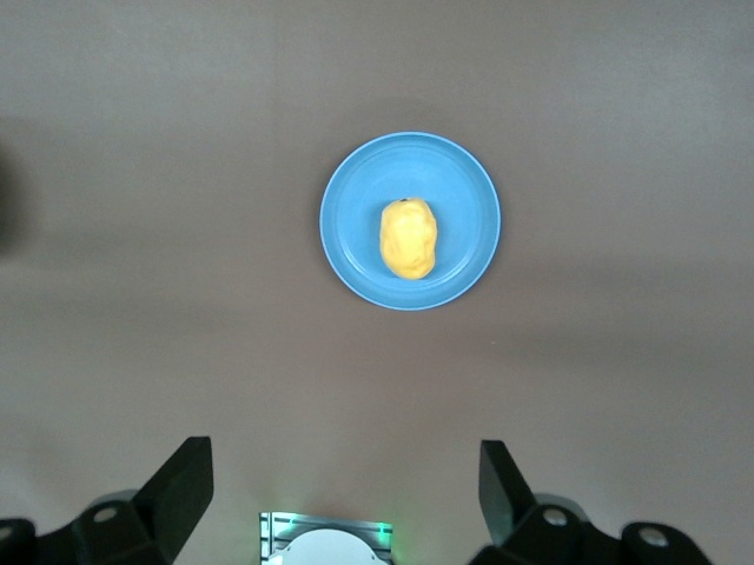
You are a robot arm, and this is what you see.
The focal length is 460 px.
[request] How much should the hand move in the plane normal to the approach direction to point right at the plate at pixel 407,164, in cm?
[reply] right: 4.4cm; up: 15.2cm
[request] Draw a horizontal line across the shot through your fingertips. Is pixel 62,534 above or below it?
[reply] below
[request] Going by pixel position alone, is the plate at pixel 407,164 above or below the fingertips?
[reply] above
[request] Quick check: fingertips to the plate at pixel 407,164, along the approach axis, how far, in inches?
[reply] 14.1in
